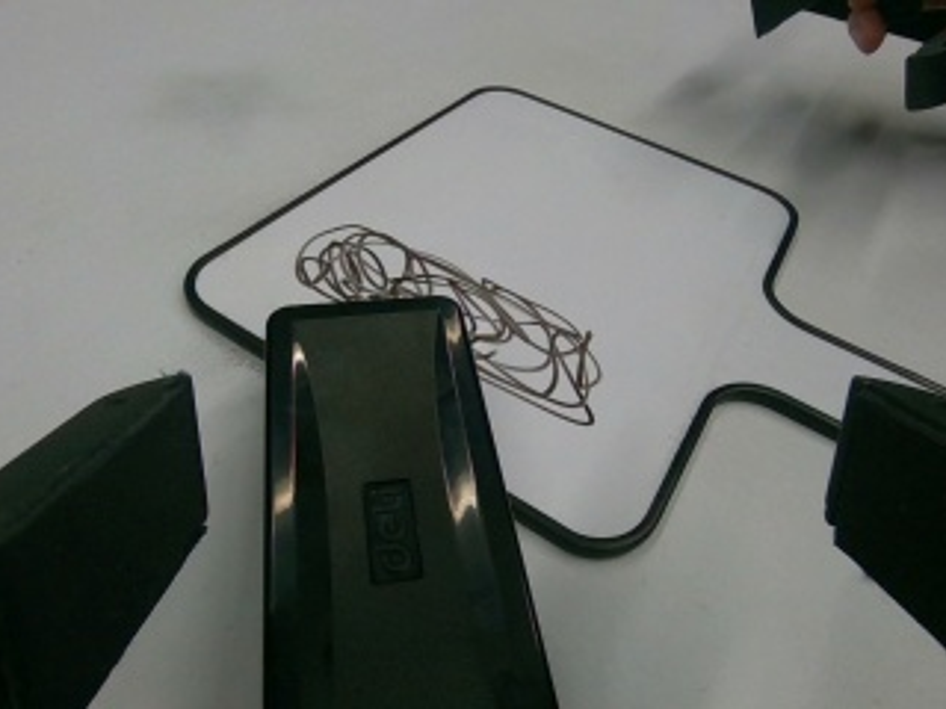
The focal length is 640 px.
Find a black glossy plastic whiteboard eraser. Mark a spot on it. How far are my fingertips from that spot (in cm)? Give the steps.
Where the fingertips would meet: at (513, 397), depth ~ 11.4 cm
Black glossy plastic whiteboard eraser: at (403, 630), depth ~ 11.2 cm
Forward = object depth - fingertip depth = 11.2 - 11.4 = -0.2 cm
Right of the fingertips ~ -1.9 cm
Down from the fingertips ~ 4.1 cm
Total distance = sqrt(forward**2 + right**2 + down**2) = sqrt((-0.2)**2 + (-1.9)**2 + 4.1**2) = 4.5 cm
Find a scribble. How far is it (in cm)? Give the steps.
Position in the image: (356, 264)
Edge pixels: (309, 240), (594, 383)
Size in pixels = sqrt((594 - 309)**2 + (383 - 240)**2) = 319 px
Real size ~ 11.0 cm
Depth = focal length * real size / size in pixels = 640 * 11.0 / 319 = 22.1 cm
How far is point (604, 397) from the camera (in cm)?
19.2
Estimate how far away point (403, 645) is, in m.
0.111
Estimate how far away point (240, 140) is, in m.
0.272
